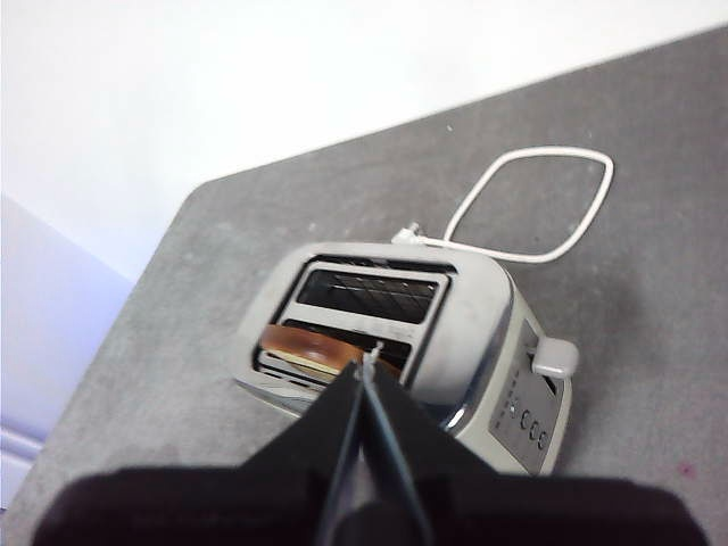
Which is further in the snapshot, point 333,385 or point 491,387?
point 491,387

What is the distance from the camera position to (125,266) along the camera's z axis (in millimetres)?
1397

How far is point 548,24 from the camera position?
2.141ft

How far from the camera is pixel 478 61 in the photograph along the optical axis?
2.365 feet

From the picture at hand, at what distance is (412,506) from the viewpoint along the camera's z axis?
76 mm

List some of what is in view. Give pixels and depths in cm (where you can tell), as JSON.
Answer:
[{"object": "toaster", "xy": [478, 330], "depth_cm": 33.3}, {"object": "grey button", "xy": [554, 358], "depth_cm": 34.7}, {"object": "bread", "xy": [306, 346], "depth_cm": 36.9}, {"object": "white power cord", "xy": [555, 151]}]

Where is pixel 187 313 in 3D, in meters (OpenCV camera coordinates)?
(-0.310, 0.070, 0.856)

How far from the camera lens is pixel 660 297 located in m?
0.467

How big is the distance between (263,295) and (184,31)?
546 millimetres

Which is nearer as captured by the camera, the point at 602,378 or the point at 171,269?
the point at 602,378

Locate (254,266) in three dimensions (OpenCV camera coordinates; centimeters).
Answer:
(-19.3, -0.8, 83.2)

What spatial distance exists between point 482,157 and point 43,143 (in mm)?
1008

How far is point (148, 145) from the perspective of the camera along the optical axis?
106.3 cm

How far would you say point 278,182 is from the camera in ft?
3.106

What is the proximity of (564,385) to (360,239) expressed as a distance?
0.388 meters

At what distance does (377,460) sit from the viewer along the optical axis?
0.346ft

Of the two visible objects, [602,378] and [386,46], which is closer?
[602,378]

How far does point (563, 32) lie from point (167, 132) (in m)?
0.739
